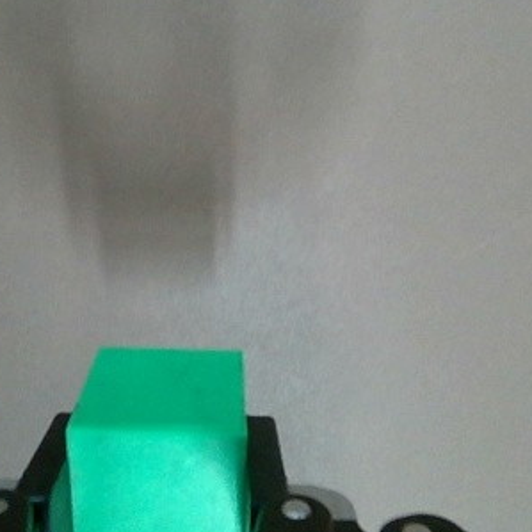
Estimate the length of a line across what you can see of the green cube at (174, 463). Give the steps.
True size ≈ 3.3 cm
Edge pixels: (68, 463), (246, 463)
Apparent size = 246 - 68 = 178 px
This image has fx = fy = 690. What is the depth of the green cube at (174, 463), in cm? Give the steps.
Depth = focal length · true size / apparent size = 690 · 3.3 / 178 = 12.8 cm
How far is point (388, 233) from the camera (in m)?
0.222
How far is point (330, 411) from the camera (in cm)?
24.3
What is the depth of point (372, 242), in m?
0.223
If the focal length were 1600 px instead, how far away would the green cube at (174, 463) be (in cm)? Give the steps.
Depth = focal length · true size / apparent size = 1600 · 3.3 / 178 = 29.7 cm
